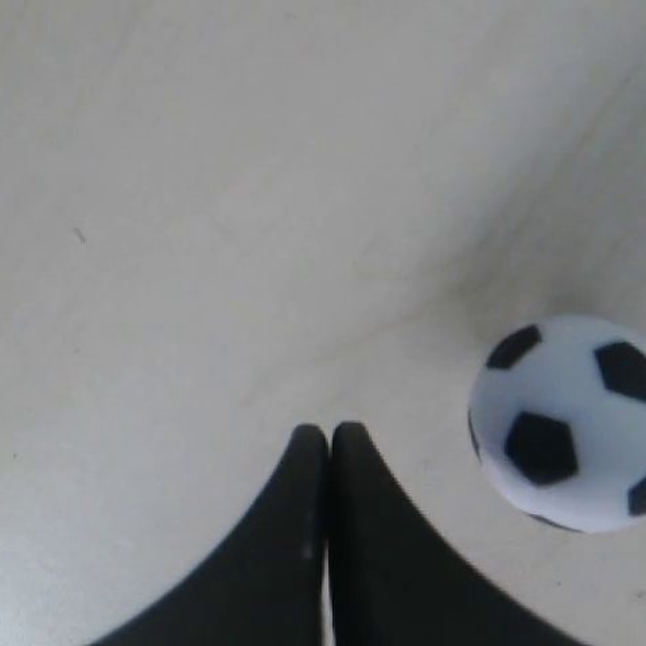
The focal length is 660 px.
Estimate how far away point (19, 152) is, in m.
0.124
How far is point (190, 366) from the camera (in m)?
0.137
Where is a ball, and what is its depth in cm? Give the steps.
Location: (583, 411)
Edges: (539, 520), (624, 328)
Size in the image = √((624 - 539)² + (520 - 328)²) = 210 px
Actual size ≈ 3.3 cm
Depth = focal length × actual size / size in the image = 660 × 3.3 / 210 = 10.4 cm
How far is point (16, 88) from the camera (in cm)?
12.0
